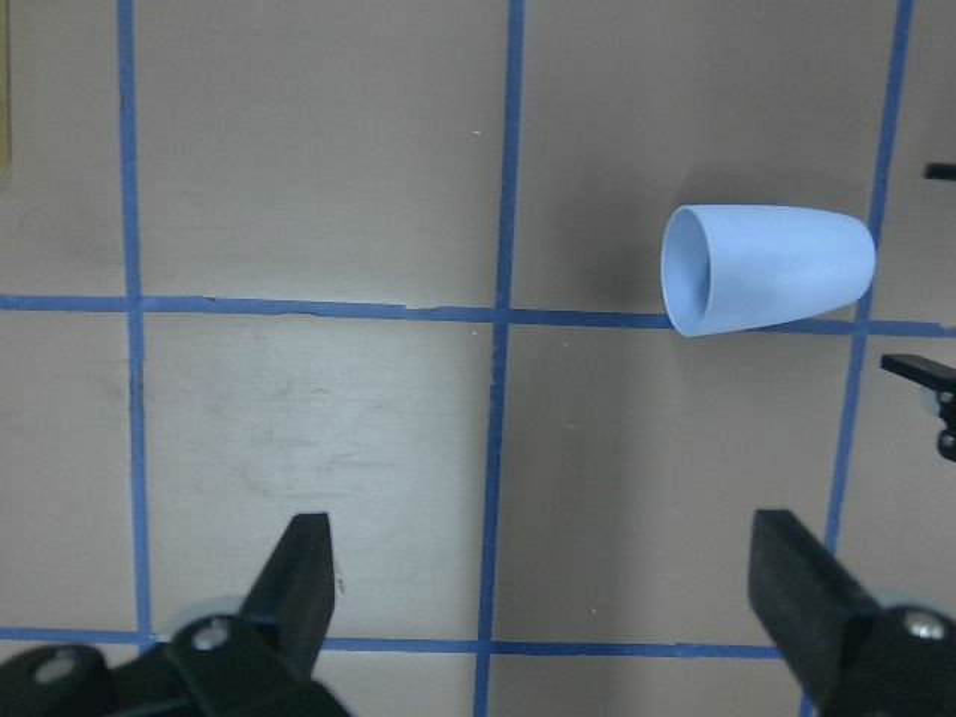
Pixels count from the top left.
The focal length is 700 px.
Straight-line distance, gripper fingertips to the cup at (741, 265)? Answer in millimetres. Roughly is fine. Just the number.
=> 274
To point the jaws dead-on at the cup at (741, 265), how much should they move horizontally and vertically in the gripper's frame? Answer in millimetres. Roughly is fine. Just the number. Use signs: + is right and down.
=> 122, -41
